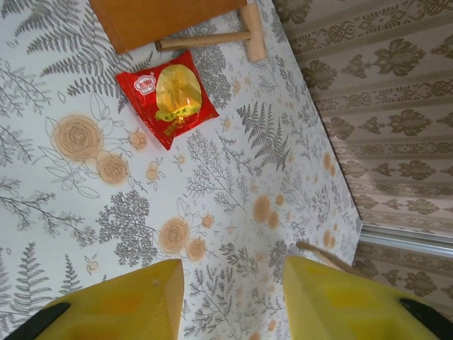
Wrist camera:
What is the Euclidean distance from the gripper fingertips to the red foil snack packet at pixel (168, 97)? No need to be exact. 23 centimeters
